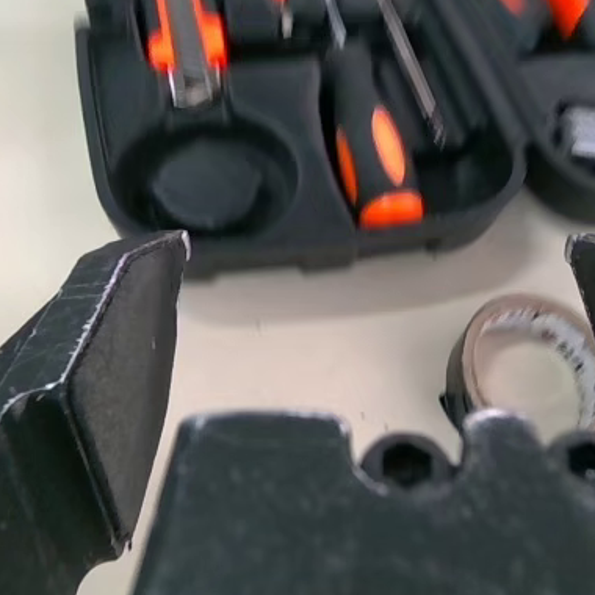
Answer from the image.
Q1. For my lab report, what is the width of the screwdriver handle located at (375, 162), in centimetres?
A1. Roughly 2.2 centimeters.

